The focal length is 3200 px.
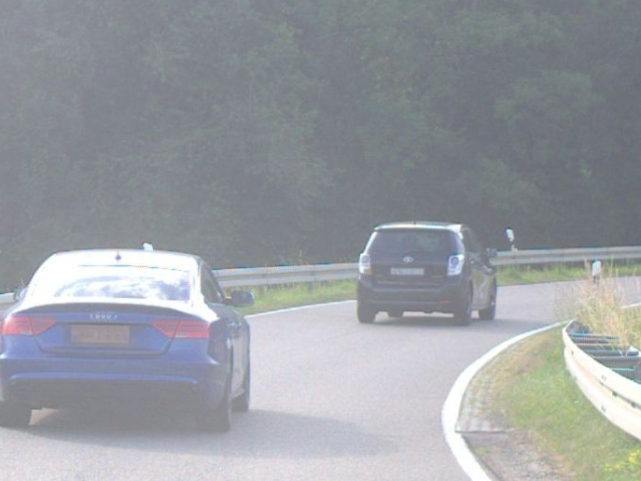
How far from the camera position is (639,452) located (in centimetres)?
2202

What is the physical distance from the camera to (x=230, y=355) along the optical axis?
23202 millimetres

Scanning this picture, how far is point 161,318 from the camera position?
908 inches

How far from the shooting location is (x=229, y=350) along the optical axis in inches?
915

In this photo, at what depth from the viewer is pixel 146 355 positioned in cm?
2293

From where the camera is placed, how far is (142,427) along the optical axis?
25.2 m

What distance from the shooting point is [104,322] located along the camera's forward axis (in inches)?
908

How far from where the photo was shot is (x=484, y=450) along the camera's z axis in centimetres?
2383

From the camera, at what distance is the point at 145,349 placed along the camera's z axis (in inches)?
913
